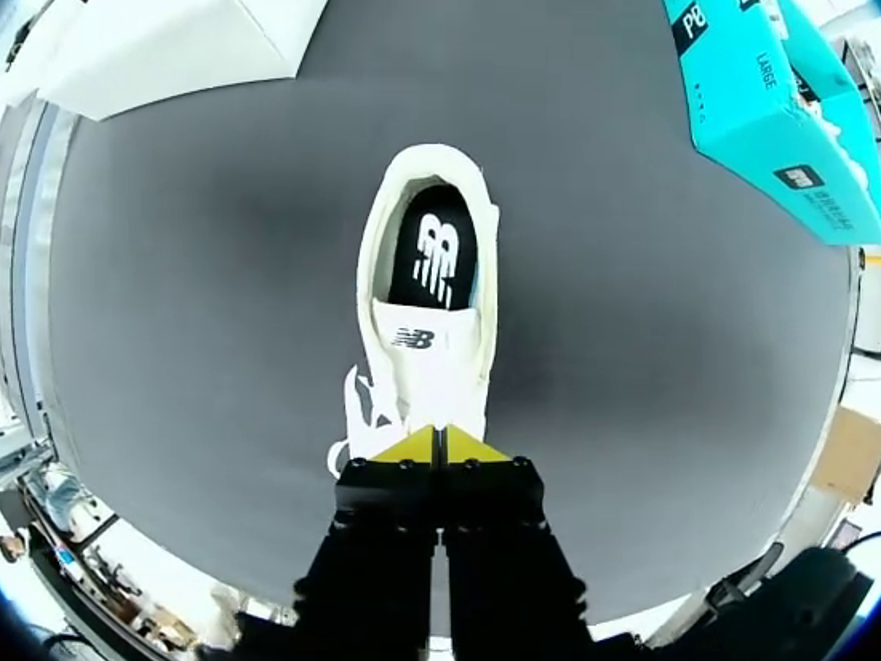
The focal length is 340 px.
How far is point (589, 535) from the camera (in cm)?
28.7
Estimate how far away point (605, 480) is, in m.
0.280
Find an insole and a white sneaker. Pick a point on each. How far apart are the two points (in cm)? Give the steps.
Insole: at (437, 245), depth ≈ 21.9 cm
White sneaker: at (426, 285), depth ≈ 22.3 cm
Offset across the image ≈ 2.7 cm
Depth offset = 22.3 - 21.9 = 0.4 cm
Distance = sqrt(offset across the image^2 + depth offset^2) = sqrt(2.7^2 + 0.4^2) = 2.7 cm
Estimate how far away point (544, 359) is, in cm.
26.8
